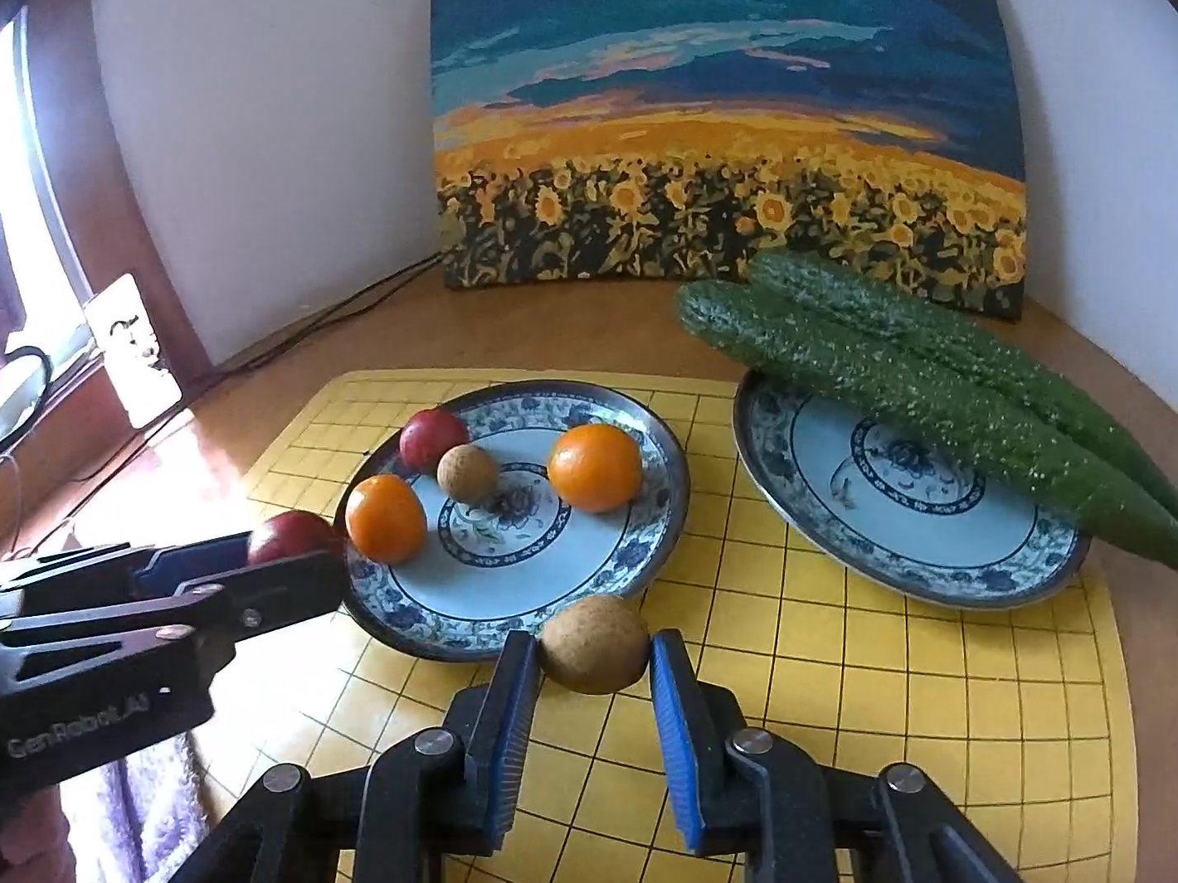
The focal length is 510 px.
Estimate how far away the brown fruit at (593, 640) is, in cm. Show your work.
Real size ≈ 2.4 cm
Endpoints: (593, 595), (593, 693)
Size in the image = 693 - 595 = 98 px
Depth = focal length · real size / size in the image = 510 · 2.4 / 98 = 12.5 cm
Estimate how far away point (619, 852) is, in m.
0.120
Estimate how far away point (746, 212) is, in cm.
31.8
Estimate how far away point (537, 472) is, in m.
0.220
